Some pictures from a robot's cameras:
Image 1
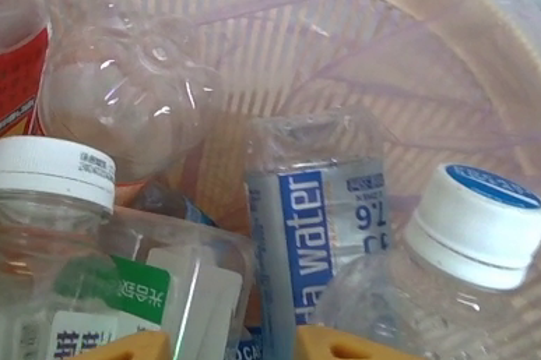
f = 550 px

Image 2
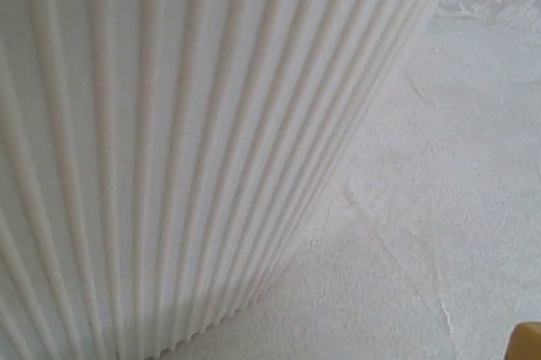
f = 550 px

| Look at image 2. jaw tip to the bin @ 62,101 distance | 2.0 in |
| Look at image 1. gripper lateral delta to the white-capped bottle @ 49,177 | left: 2.0 in |
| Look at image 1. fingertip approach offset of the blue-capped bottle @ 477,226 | 1.6 in |
